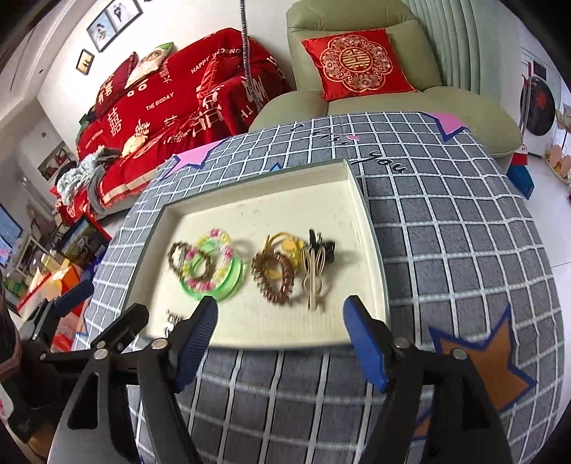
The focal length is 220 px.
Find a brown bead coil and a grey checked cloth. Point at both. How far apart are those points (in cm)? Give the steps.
Brown bead coil: pixel (280, 297), depth ≈ 18.5 cm
Grey checked cloth: pixel (463, 252), depth ≈ 16.6 cm
Difference across the image ≈ 19.0 cm
Depth difference = 18.5 − 16.6 = 1.9 cm
Distance = √(difference across the image² + depth difference²) = √(19.0² + 1.9²) = 19.1 cm
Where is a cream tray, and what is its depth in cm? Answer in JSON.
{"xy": [320, 197], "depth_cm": 26.5}
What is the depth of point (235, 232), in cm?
27.2
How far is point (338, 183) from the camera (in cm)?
26.9
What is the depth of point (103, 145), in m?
1.550
